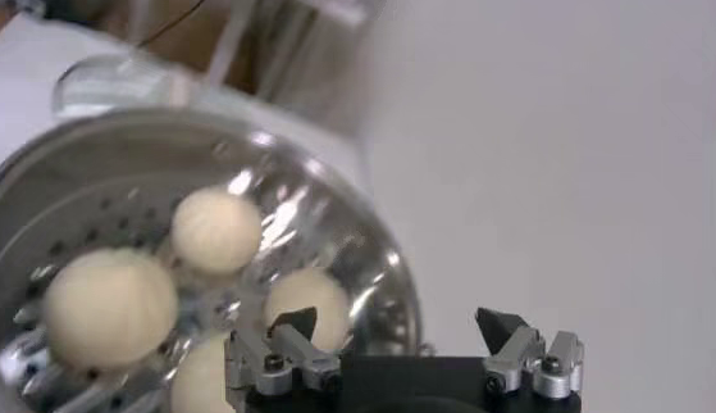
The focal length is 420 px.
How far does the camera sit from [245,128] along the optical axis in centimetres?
39.8

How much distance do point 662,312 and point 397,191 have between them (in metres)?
0.484

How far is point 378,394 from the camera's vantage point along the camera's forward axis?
13.9 centimetres

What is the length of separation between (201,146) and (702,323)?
45.1 centimetres

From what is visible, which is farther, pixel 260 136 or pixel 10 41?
pixel 10 41

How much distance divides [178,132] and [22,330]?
182 mm

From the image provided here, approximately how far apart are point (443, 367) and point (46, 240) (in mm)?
300

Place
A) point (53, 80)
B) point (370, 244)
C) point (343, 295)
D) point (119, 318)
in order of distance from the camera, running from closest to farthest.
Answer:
point (119, 318), point (343, 295), point (370, 244), point (53, 80)

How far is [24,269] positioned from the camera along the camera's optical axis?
0.288m

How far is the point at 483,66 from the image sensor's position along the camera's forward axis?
0.654m

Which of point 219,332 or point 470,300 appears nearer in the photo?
point 219,332

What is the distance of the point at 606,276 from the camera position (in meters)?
0.394

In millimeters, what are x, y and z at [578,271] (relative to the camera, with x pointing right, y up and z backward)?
(229, -67, -420)

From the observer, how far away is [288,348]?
0.160 m

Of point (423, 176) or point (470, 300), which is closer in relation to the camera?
point (470, 300)

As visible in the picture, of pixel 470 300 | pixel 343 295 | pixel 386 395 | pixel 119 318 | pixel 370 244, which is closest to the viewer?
pixel 386 395

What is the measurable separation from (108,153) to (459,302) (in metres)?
0.433

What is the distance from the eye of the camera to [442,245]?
0.621m

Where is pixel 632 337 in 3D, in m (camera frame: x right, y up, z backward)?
(0.246, -0.117, -0.358)

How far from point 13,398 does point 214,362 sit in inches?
3.88

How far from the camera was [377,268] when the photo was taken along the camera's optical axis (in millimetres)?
386

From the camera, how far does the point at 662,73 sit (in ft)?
1.316

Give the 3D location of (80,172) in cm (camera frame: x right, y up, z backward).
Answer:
(-21.1, 2.6, -32.9)
